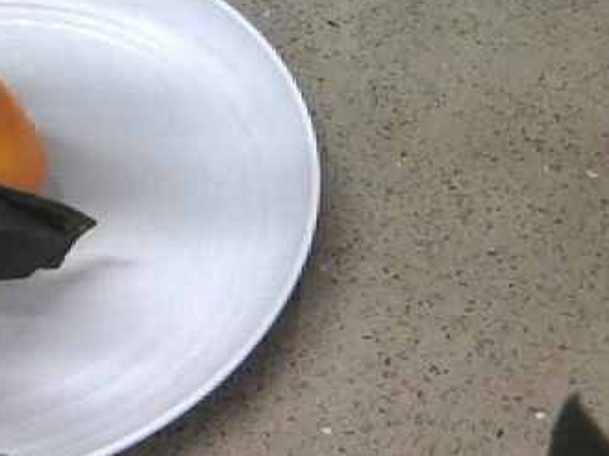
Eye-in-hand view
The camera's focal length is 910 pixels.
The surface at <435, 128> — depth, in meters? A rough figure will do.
0.36 m
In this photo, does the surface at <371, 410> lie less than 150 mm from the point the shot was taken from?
No
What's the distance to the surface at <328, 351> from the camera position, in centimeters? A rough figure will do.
30 cm
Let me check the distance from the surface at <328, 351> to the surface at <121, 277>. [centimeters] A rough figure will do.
7 cm
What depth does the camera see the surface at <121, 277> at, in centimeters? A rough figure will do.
30 cm
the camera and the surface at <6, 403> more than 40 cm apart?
No
